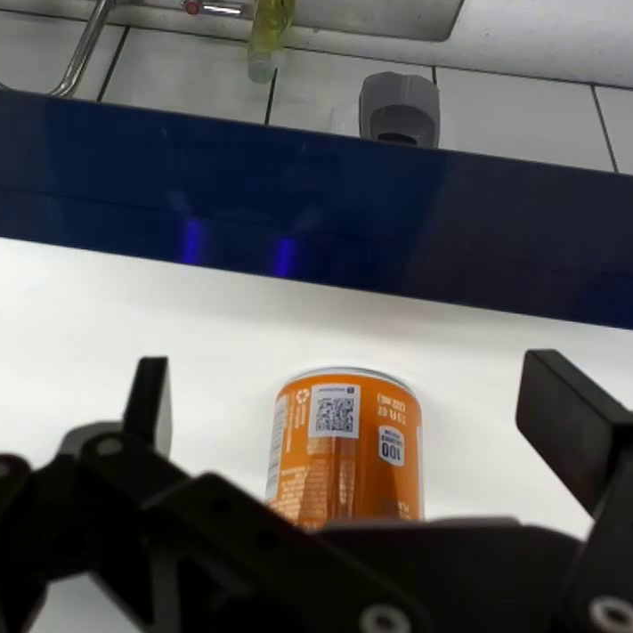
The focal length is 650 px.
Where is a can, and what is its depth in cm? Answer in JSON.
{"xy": [346, 450], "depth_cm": 22.5}
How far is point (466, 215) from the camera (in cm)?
22.6
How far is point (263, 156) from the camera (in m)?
0.24
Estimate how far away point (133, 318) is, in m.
0.24
